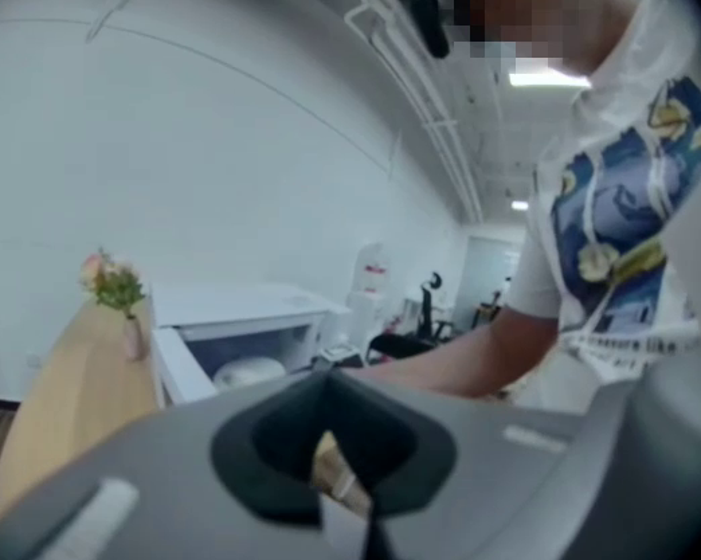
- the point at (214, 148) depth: 79 cm
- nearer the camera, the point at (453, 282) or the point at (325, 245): the point at (325, 245)
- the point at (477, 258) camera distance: 417 cm
